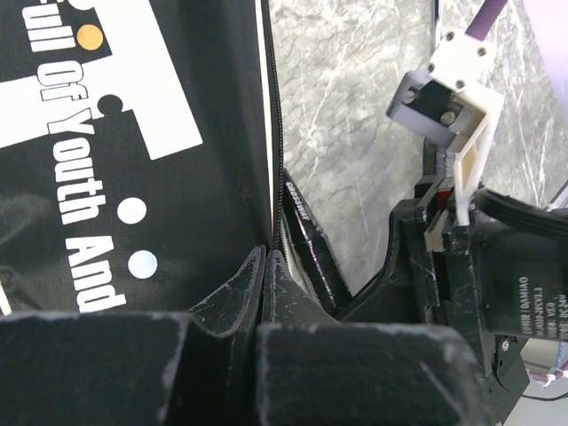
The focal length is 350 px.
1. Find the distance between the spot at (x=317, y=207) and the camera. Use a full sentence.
Along the camera's viewing axis, the spot at (x=317, y=207) is 0.260 metres out.
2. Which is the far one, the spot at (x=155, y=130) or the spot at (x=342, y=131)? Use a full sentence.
Of the spot at (x=155, y=130) and the spot at (x=342, y=131), the one sitting further away is the spot at (x=342, y=131).
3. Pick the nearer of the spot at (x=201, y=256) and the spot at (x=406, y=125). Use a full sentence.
In the depth comparison of the spot at (x=201, y=256) and the spot at (x=406, y=125), the closer one is the spot at (x=406, y=125).
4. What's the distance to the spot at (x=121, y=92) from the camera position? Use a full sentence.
The z-distance from the camera to the spot at (x=121, y=92) is 0.174 metres.
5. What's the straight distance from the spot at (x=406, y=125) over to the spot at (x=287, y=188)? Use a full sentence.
The vector from the spot at (x=406, y=125) to the spot at (x=287, y=188) has a length of 0.100 metres.
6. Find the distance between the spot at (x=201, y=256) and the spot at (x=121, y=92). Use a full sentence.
In the real scene, the spot at (x=201, y=256) and the spot at (x=121, y=92) are separated by 0.093 metres, point to point.
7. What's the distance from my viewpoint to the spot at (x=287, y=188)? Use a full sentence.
The spot at (x=287, y=188) has a depth from the camera of 0.241 metres.
